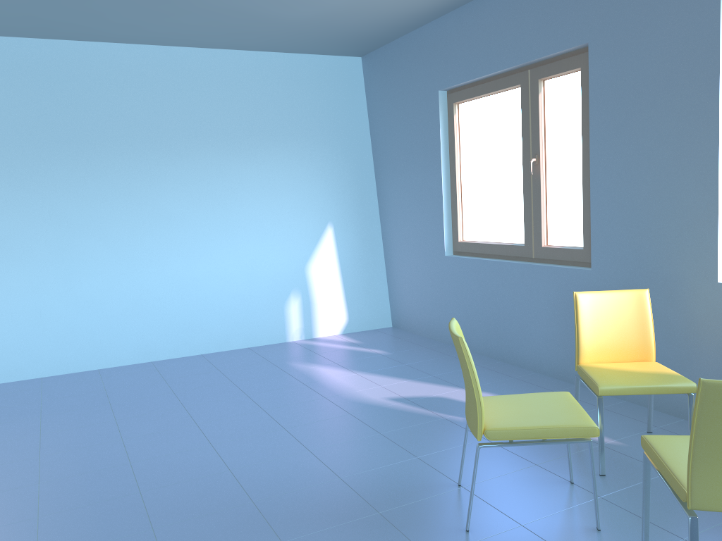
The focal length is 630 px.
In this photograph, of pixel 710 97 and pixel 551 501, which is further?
pixel 710 97

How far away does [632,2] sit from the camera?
3167 mm

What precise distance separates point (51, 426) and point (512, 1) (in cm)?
377

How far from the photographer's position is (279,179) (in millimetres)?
5390

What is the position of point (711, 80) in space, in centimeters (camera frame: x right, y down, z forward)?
(159, -86, 284)

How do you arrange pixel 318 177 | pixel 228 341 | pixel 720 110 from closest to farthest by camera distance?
pixel 720 110 → pixel 228 341 → pixel 318 177

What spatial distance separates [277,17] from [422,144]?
1464 mm

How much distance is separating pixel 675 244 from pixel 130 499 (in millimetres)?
2775

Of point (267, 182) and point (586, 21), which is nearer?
point (586, 21)

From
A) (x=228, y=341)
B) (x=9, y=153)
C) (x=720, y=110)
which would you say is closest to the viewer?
(x=720, y=110)

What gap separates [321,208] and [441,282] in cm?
131

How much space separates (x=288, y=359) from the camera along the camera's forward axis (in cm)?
478

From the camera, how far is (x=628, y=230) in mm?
3329

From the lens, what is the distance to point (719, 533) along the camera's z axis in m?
2.11

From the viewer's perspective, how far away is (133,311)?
4.87 m

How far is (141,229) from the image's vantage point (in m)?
4.87

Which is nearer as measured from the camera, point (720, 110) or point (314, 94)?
point (720, 110)

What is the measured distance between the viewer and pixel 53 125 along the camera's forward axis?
15.2 feet

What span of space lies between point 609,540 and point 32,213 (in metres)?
4.26

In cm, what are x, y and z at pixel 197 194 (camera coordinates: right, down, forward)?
(-133, -62, 507)

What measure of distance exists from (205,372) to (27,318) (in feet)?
4.50

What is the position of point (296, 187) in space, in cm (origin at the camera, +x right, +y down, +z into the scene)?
(-56, -73, 545)

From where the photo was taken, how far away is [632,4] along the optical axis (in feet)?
10.4
